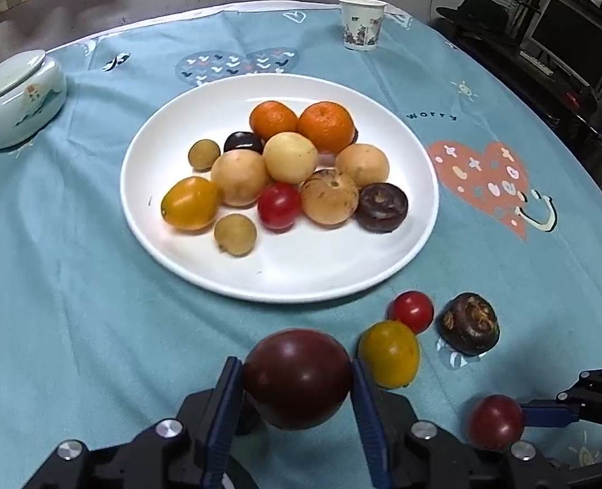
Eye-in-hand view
What's the distance to pixel x=293, y=252 from the camera position? -> I'd say 242 mm.
Determine whether pixel x=345, y=79 is positioned at a distance of less than 200 mm from the camera. (Y/N) -> N
Measured from the camera, is pixel x=346, y=409 farther than pixel x=179, y=454? (Y/N) -> Y
Can you tell me whether pixel x=72, y=72 or pixel x=126, y=290 is closer to the camera? -> Pixel x=126, y=290 sits closer.
For this image, determine the depth of pixel x=233, y=482. -> Estimated at 152 mm.
Determine the distance from pixel x=126, y=290 to pixel x=293, y=252. -> Straight line: 121 mm.
